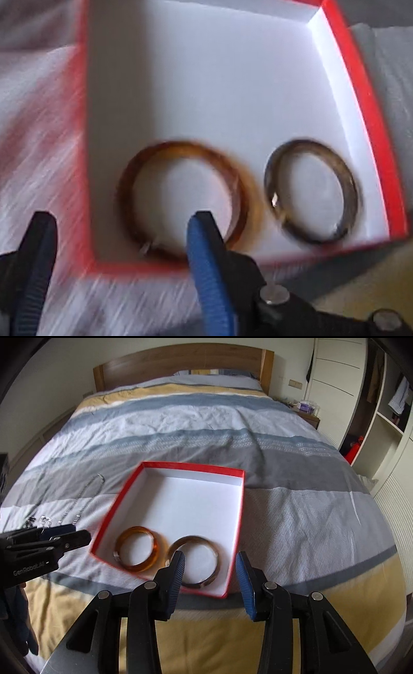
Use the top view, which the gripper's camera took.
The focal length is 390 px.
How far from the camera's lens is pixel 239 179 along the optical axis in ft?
0.788

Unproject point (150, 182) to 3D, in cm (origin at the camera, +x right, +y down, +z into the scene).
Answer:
(-3.1, 0.8, 21.9)

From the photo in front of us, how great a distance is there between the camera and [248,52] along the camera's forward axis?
0.951 feet

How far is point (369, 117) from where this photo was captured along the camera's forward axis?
0.891 feet

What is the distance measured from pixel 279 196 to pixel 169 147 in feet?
0.252

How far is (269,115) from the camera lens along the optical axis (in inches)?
10.80

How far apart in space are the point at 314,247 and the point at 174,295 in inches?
3.77

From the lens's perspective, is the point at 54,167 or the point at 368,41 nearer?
the point at 54,167

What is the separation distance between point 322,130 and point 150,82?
0.441 feet

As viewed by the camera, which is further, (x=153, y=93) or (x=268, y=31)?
(x=268, y=31)

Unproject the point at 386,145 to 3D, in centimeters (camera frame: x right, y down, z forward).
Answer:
(12.8, -1.3, 25.7)

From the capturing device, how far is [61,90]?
218 millimetres

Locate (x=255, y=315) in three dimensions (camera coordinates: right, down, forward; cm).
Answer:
(1.1, 3.1, 7.8)

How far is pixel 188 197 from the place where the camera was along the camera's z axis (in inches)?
8.89

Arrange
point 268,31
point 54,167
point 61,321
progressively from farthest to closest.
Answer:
point 268,31, point 54,167, point 61,321

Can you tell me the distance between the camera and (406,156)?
315mm

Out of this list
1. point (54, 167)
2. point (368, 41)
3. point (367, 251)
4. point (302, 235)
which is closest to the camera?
point (54, 167)

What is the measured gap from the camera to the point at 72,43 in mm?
235

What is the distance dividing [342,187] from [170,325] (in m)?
0.155

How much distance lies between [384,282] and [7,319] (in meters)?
0.266

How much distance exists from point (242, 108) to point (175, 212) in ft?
0.298

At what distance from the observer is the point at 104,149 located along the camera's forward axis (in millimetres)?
213

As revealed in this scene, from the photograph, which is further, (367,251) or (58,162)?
(367,251)
